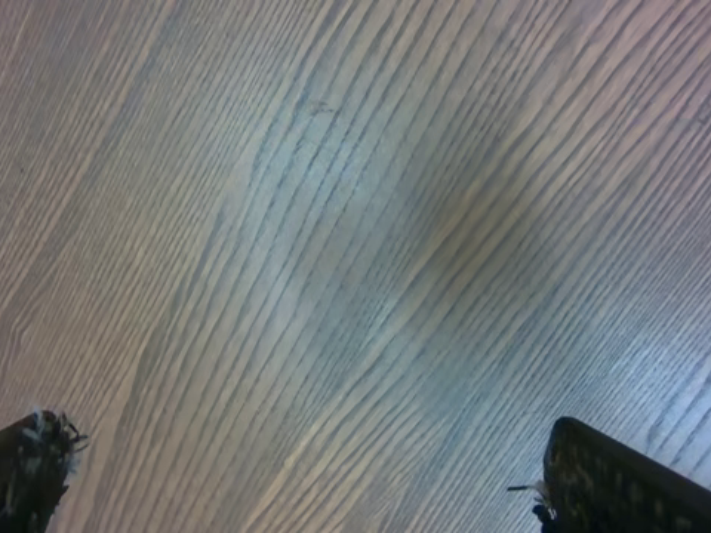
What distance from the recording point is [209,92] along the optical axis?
0.286 m

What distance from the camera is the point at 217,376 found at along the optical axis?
311 mm

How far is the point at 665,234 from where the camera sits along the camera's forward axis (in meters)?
0.280

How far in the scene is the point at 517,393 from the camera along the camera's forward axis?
11.76 inches

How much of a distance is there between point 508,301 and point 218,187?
18.9 cm

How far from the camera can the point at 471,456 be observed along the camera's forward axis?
0.306 meters

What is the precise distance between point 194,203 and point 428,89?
15.7cm

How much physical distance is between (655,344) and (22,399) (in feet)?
1.364

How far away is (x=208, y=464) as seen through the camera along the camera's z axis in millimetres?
321

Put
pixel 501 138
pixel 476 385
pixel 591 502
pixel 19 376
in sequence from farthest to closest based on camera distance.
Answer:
pixel 19 376, pixel 476 385, pixel 501 138, pixel 591 502

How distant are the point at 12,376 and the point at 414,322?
0.286 meters

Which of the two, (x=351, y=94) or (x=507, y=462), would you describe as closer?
(x=351, y=94)

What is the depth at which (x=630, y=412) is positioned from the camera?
29.5cm

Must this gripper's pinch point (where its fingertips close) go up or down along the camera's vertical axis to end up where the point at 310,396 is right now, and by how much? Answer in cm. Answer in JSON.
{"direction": "down", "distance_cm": 4.9}

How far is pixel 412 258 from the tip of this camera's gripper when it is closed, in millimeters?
205

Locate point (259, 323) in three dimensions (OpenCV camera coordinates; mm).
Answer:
(-62, 36, 304)

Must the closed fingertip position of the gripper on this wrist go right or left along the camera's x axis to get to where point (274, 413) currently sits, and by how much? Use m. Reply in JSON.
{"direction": "left", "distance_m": 0.045}

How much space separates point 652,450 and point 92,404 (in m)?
0.360

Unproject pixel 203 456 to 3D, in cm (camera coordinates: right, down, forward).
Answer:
(-10.4, 13.0, 32.0)

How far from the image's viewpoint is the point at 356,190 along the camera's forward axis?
0.288 metres

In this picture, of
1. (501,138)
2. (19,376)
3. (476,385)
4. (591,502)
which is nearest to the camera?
(591,502)

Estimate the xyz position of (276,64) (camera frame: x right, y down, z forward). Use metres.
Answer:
(-0.047, -0.120, 0.281)

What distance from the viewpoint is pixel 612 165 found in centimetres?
27.7

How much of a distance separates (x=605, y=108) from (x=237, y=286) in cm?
23.5

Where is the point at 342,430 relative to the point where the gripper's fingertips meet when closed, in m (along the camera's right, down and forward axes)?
(0.000, 0.071, 0.215)

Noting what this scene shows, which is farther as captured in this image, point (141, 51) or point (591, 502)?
point (141, 51)

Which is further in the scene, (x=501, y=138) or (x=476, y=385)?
(x=476, y=385)
